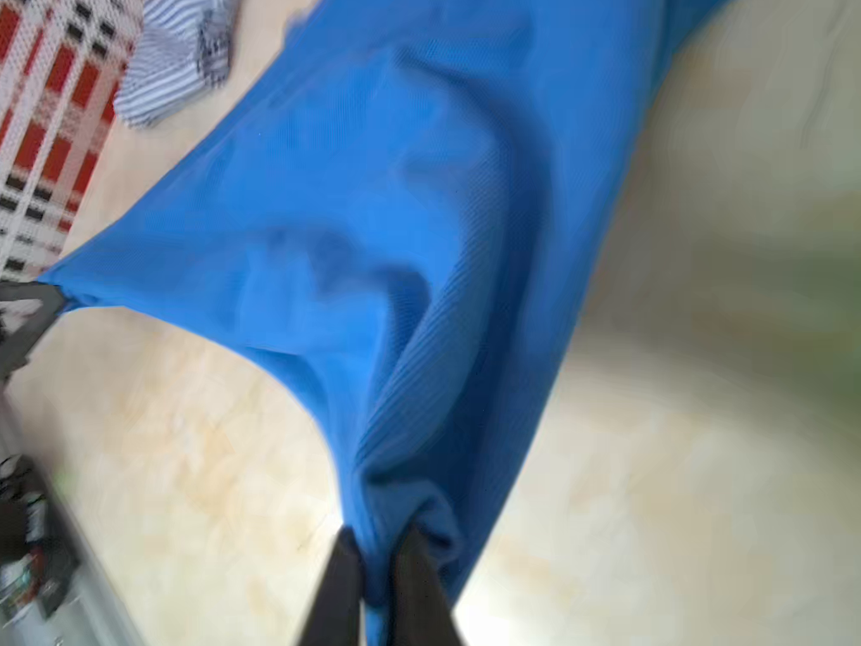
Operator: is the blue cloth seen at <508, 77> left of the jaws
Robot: no
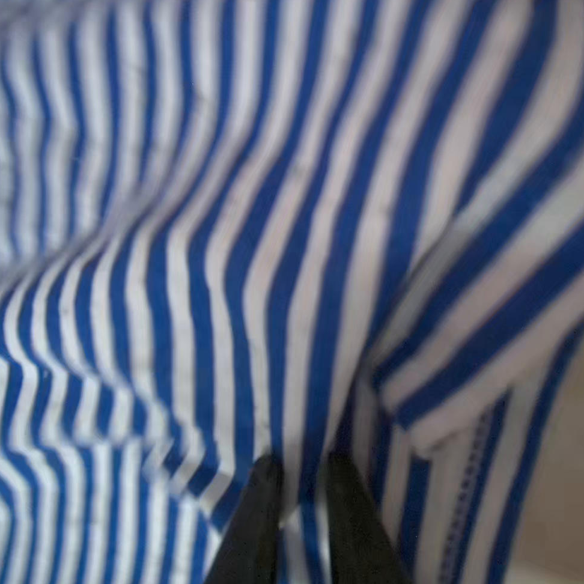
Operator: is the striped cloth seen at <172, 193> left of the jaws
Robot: yes
